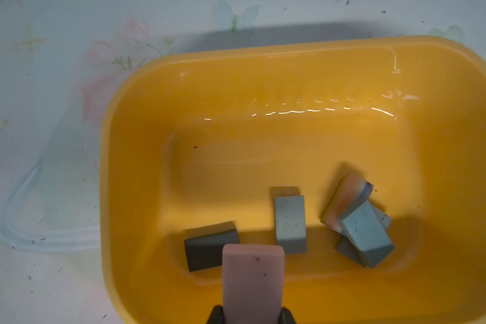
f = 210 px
> Going from the dark grey eraser located at (209, 247) to the grey-blue eraser located at (290, 223), what are the camera-frame left/right, up/down and forward/back distances? Use m.
0.07 m to the right, then 0.02 m up, then 0.00 m back
> Would a person carrying the dark grey eraser located at (209, 247) over to the storage box located at (311, 82) have to move it toward the right or the left side of the photo?
Right
> Is the width of the grey-blue eraser located at (290, 223) too great for fingers that open to 0.047 m?
No
